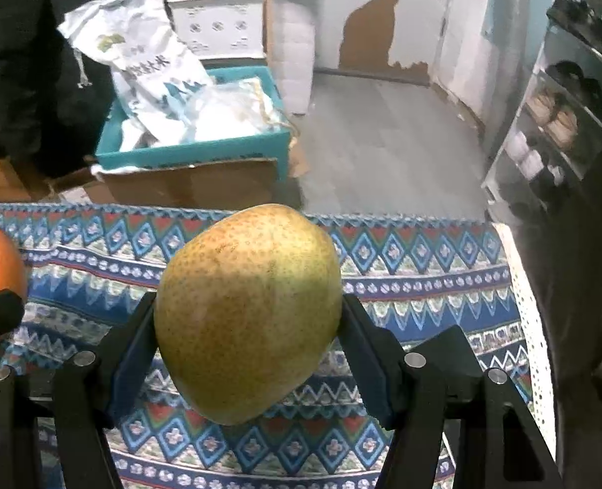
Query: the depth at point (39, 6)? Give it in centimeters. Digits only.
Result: 28.0
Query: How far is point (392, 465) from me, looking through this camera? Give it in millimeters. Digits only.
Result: 49
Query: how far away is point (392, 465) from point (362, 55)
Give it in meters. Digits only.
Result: 1.725
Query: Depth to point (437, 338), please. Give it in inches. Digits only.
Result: 11.7
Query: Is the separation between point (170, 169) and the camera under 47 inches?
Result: yes
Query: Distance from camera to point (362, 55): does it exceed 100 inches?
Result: no
